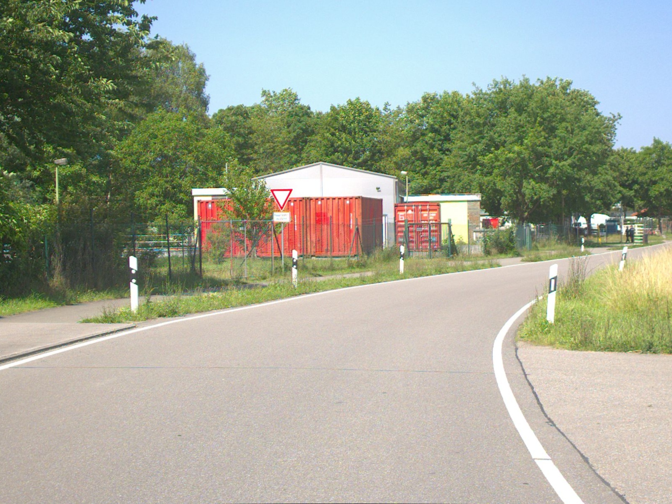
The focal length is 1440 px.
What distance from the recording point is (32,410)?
12035mm

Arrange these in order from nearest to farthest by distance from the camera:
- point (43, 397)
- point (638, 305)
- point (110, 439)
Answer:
point (110, 439)
point (43, 397)
point (638, 305)

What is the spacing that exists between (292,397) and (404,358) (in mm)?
4540

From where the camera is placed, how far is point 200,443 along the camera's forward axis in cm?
1023

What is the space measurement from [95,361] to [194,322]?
7.32 metres

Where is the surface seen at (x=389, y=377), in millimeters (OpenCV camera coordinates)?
(561, 1311, 15118)

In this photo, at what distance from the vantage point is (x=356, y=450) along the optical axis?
33.2 ft

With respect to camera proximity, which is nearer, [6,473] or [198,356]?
[6,473]

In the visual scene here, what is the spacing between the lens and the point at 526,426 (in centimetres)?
1157

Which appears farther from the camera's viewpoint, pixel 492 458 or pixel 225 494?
pixel 492 458

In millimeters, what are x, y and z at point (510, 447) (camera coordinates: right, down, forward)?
(1271, 1411, 10464)

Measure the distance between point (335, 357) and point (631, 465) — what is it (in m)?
8.00

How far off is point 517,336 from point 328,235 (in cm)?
4017

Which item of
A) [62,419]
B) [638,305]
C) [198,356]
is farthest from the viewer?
[638,305]

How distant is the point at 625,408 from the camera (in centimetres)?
1291

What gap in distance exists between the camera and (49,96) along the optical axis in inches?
1307

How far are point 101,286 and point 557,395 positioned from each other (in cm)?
2100

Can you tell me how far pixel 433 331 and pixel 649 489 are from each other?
1411 centimetres

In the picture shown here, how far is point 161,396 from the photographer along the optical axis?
13023mm

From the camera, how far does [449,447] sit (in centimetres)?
1033

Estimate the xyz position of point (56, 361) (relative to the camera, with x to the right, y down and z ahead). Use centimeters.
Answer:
(-321, 125, 1651)

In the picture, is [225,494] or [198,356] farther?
[198,356]

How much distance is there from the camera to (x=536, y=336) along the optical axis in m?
22.3
